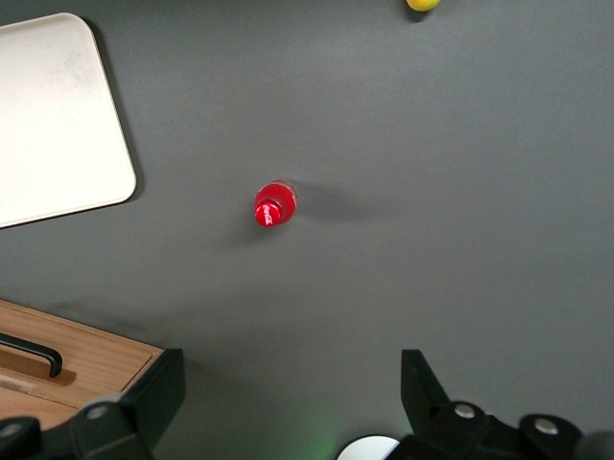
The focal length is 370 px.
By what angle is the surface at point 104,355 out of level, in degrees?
89
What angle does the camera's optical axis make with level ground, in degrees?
78
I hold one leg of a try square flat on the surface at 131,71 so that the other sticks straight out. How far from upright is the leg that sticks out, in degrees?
0
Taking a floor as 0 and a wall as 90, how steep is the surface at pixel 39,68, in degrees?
0
